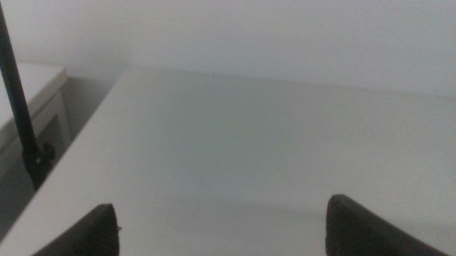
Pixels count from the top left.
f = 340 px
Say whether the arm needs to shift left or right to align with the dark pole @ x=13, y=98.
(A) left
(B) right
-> A
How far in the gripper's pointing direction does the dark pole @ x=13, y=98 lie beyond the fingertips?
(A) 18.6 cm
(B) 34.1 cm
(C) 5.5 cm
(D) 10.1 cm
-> B
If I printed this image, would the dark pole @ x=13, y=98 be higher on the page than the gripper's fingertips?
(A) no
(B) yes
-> B
